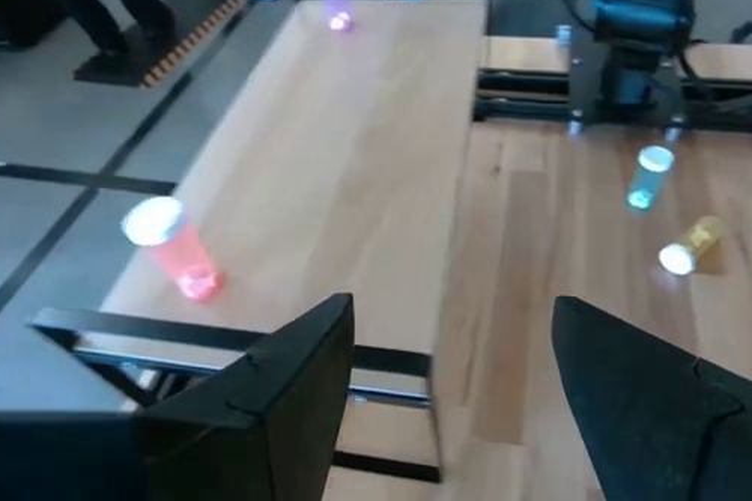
Input: Need to know how long the pink medicine bottle at pixel x=160, y=230 is before moving on. Measure in inches.
Output: roughly 2.6 inches
